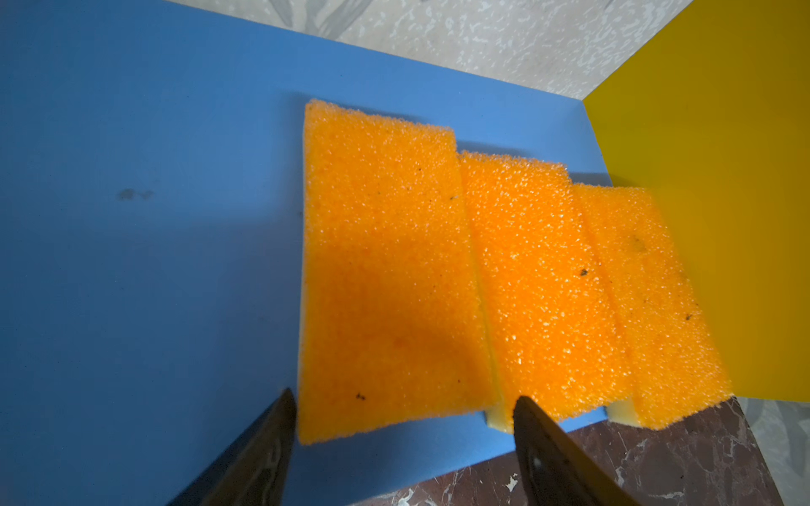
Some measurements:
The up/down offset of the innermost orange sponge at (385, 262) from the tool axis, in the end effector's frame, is 0.035m up.
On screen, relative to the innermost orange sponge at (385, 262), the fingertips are lower.
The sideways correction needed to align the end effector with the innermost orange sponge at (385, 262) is 0.006m left.
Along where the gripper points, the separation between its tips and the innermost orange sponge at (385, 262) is 0.035m.
